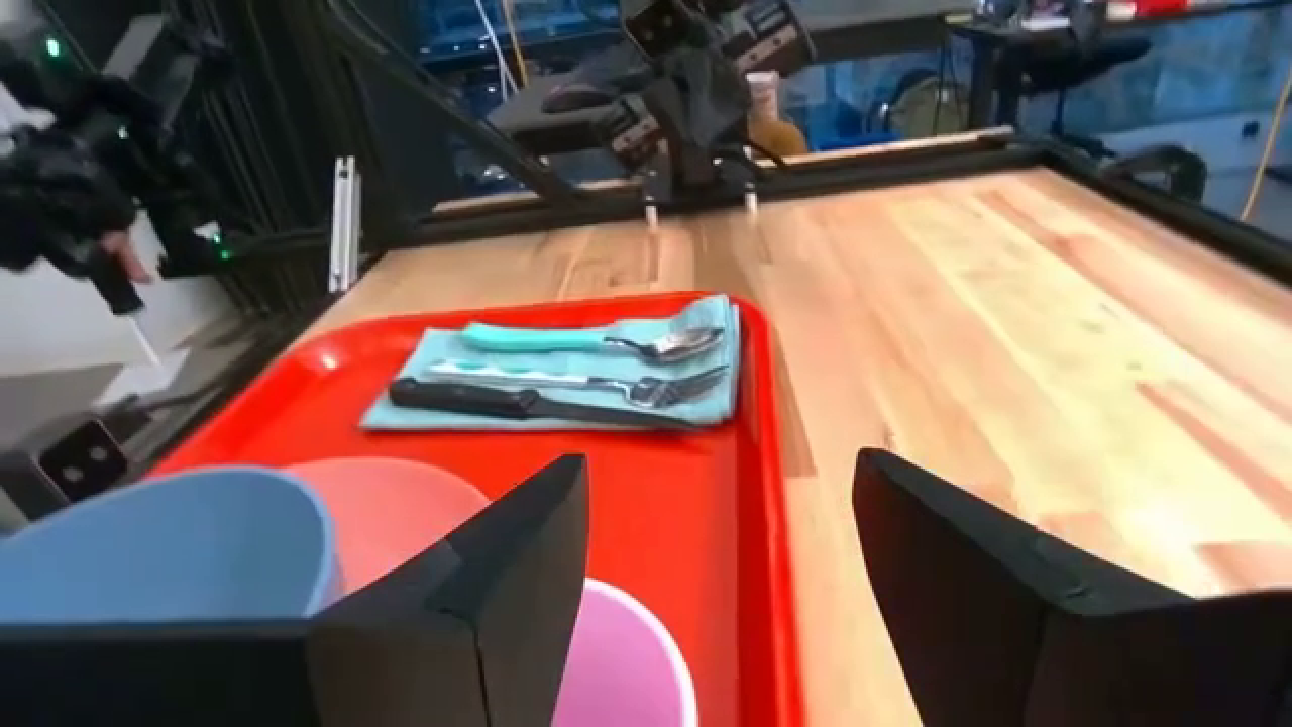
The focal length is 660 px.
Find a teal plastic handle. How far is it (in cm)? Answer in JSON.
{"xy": [487, 336], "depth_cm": 47.1}
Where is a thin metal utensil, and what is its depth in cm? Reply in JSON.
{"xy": [653, 392], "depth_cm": 39.5}
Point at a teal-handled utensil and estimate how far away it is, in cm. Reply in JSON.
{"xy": [683, 344], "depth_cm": 42.7}
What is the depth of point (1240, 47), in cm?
255.3
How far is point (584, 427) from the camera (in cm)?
38.9
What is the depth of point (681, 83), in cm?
50.4
